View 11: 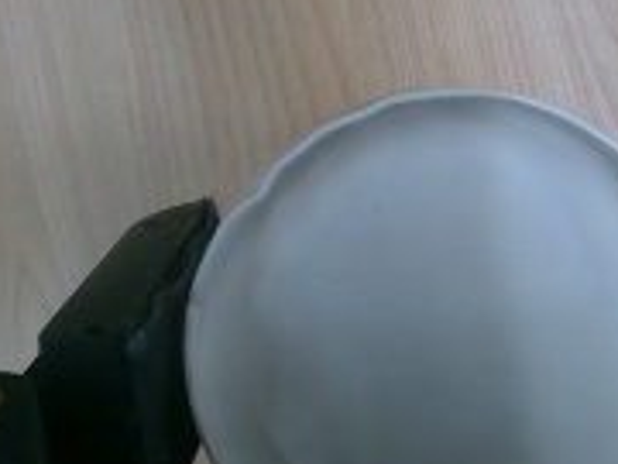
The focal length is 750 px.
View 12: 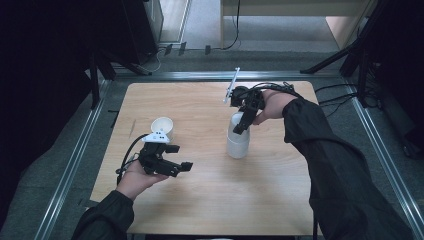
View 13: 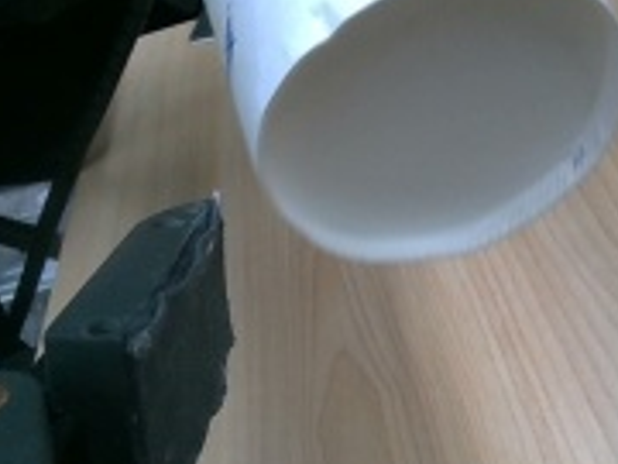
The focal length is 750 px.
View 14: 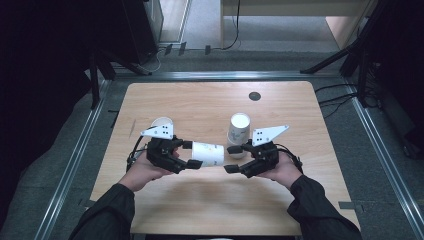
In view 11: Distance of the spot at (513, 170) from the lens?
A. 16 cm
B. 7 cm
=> B
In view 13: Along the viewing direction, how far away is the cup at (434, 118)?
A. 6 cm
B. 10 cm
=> B
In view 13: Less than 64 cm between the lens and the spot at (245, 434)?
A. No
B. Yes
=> B
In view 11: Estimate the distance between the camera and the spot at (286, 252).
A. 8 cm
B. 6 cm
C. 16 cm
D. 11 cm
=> A
